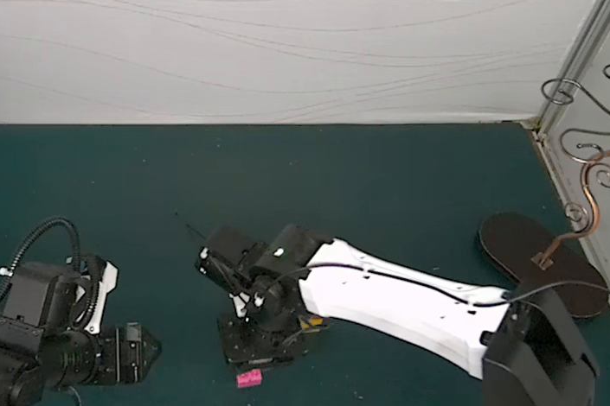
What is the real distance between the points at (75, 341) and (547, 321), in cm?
45.4
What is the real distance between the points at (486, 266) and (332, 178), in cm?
30.1
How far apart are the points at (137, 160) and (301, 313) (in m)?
0.64
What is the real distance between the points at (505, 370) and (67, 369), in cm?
41.7
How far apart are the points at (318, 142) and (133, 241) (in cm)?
59.7
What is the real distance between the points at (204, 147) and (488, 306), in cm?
76.2
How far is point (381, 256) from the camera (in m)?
0.59
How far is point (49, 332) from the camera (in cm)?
60.9
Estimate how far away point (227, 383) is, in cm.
91.0
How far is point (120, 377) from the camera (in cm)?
68.6
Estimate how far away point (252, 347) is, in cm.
74.0
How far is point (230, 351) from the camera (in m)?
0.76
